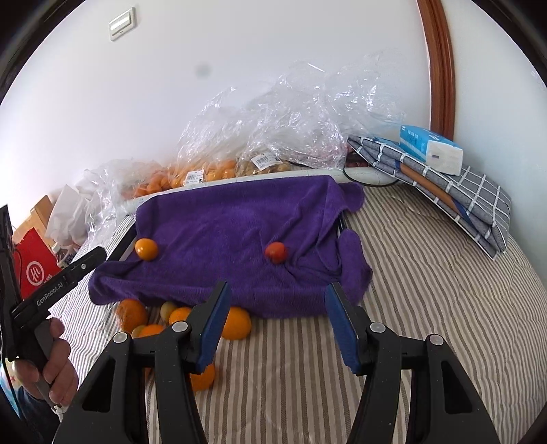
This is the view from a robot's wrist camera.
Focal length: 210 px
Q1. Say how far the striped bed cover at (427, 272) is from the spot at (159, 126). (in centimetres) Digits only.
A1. 61.4

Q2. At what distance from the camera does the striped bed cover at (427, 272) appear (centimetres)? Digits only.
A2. 19.3

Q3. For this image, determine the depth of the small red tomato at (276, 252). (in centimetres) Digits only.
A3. 22.1

